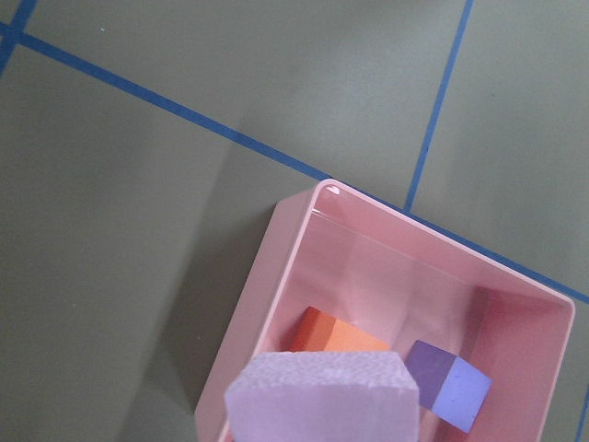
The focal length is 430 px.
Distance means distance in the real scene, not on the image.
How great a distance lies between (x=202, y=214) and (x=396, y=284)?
9.02 inches

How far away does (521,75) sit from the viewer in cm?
55.4

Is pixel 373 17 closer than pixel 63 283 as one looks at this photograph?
No

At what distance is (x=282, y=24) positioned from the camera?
1.392ft

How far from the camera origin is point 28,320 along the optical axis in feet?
1.128

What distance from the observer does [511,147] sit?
549 millimetres

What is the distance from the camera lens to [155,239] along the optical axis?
0.380m

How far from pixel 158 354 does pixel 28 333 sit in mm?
104

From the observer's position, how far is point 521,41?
0.554m

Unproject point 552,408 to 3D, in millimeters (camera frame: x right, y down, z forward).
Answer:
(356, 256, 586)

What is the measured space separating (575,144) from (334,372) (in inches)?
24.87

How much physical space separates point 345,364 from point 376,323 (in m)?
0.362

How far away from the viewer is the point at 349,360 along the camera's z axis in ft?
0.411

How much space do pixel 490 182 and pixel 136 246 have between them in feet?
1.389

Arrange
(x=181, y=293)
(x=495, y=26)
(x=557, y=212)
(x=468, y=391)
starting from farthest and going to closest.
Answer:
1. (x=557, y=212)
2. (x=495, y=26)
3. (x=468, y=391)
4. (x=181, y=293)

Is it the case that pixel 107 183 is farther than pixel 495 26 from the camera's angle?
No

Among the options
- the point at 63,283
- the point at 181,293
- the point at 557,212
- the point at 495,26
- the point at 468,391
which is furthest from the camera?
the point at 557,212

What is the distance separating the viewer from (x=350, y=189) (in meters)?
0.339

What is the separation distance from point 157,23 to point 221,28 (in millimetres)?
57

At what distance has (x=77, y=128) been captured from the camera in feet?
1.166

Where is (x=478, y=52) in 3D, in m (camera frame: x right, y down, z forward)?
(0.226, -0.209, 0.525)

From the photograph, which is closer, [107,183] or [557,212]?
[107,183]

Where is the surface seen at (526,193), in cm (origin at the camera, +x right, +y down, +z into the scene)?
(30.5, -3.8, 56.1)
